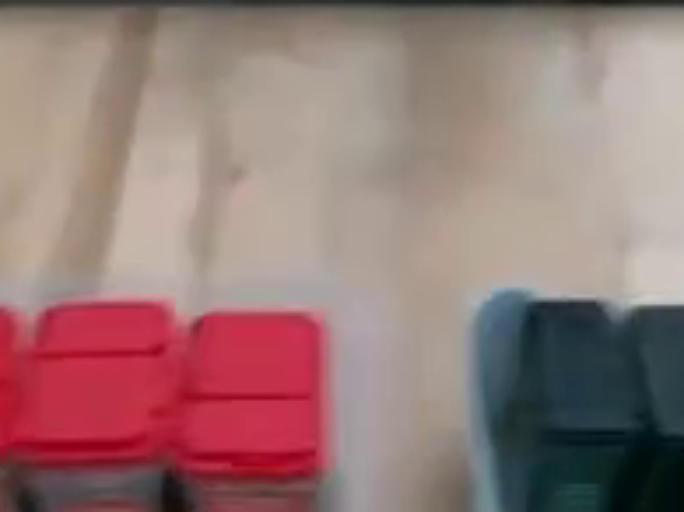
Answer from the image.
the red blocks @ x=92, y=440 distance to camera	34 centimeters
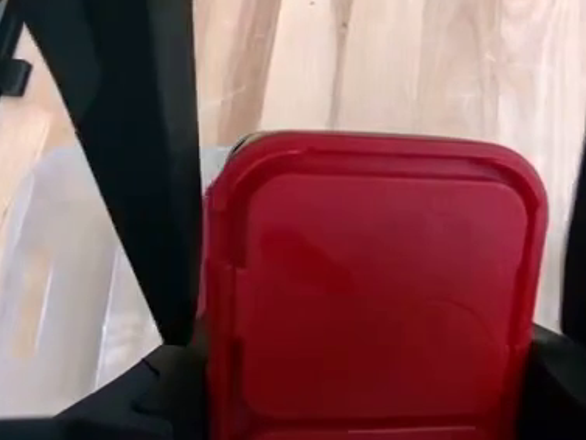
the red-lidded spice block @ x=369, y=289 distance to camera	7 centimeters
